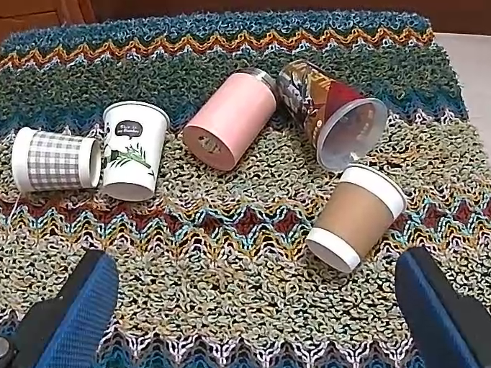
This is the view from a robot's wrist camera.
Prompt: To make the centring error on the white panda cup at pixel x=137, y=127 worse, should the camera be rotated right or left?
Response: right

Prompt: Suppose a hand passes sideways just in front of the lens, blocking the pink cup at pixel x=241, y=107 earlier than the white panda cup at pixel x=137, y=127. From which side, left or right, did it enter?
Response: right

